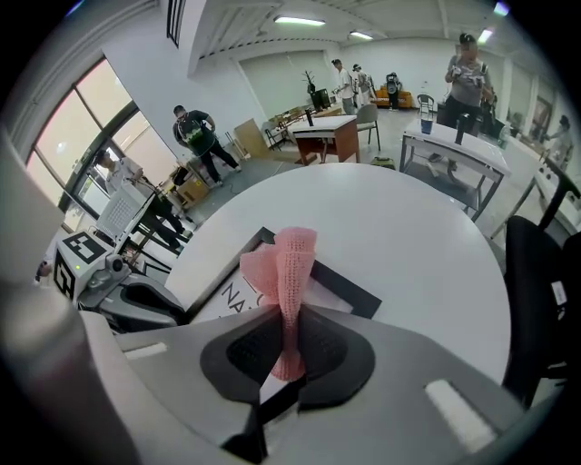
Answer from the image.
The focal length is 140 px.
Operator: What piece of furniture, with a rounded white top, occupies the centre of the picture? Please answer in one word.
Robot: Table
Operator: Between the spot at <294, 163> and the spot at <376, 307>, which is nearer the lens?
Robot: the spot at <376, 307>
Operator: camera to the pink cloth seen at <288, 263> distance pls
Use centimetres.
Robot: 9.2 centimetres
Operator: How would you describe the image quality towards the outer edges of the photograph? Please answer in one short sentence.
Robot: The outer edges are dark and blurred, with strong wide-angle distortion.
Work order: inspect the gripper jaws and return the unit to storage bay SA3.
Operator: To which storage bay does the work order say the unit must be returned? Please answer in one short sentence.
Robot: The unit must be returned to storage bay SA3.
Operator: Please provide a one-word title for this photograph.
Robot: Gripping
Operator: What's the range from the camera to the spot at <341, 234>, in centimetres?
Robot: 14.8 centimetres
